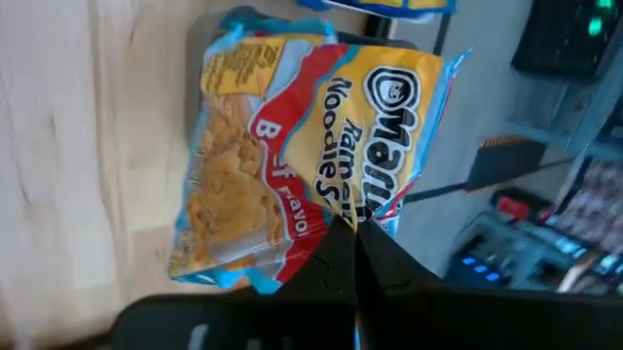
What depth does the camera see the spot at (604, 166) at in m?
=> 2.61 metres
Measure how far the spot at (88, 287) and the spot at (498, 197) are from each other. Report lengths in m.
=> 3.36 metres
farther from camera: the spot at (530, 194) or the spot at (543, 91)?
=> the spot at (530, 194)
The spot at (399, 95) further away than the spot at (88, 287)?
=> no
Taking depth into account, what's the distance between the spot at (399, 95) and the spot at (543, 91) in m?
=> 2.98 metres
Let me know whether the spot at (498, 197) is farther from the camera than 1.5 metres.
=> yes
